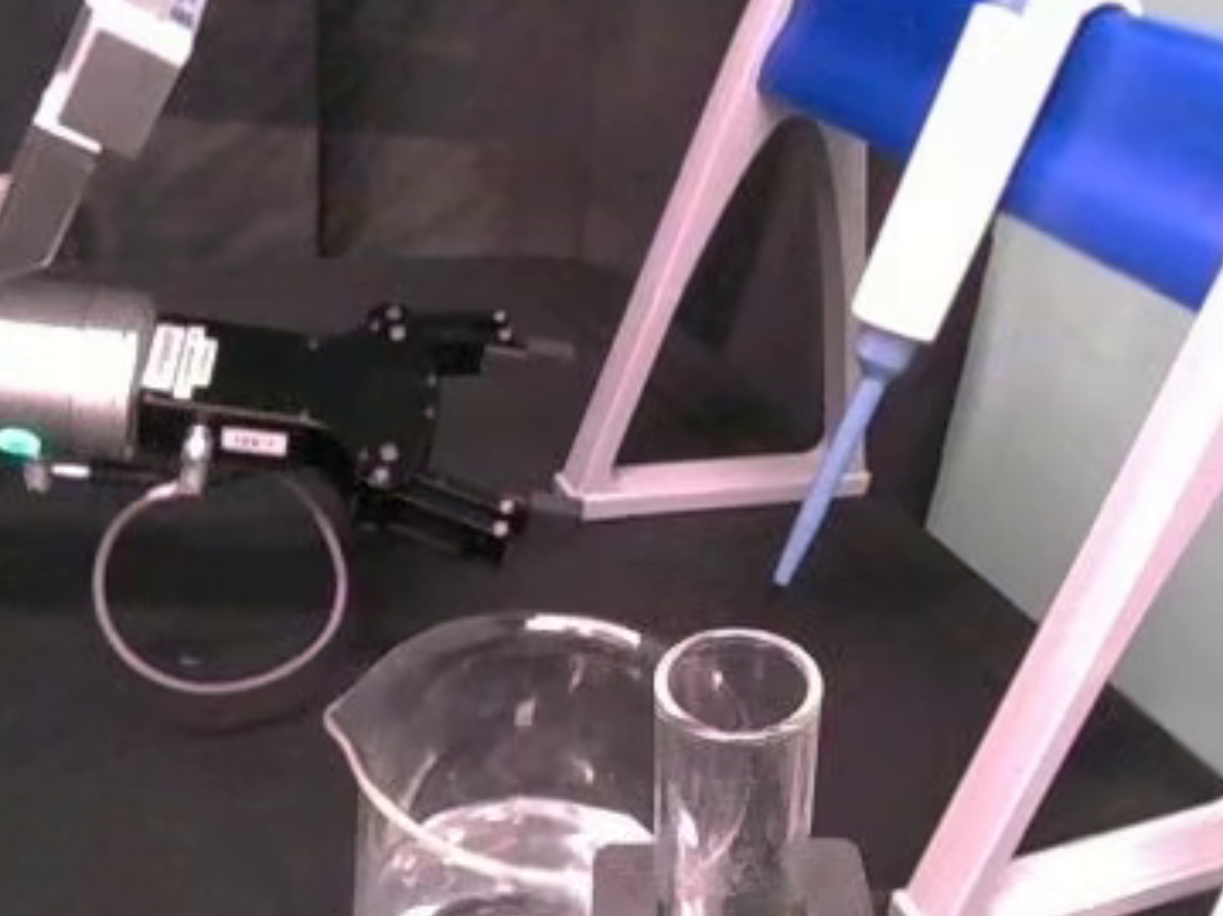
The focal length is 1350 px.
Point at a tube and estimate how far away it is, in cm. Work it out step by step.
Pixel: (737, 689)
Opposite edges: (659, 893), (798, 893)
Size in pixels = 798 - 659 = 139 px
Actual size ≈ 1.5 cm
Depth = focal length · actual size / size in pixels = 1350 · 1.5 / 139 = 14.6 cm
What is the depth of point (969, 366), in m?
1.041
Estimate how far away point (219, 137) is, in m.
0.827
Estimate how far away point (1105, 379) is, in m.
0.927
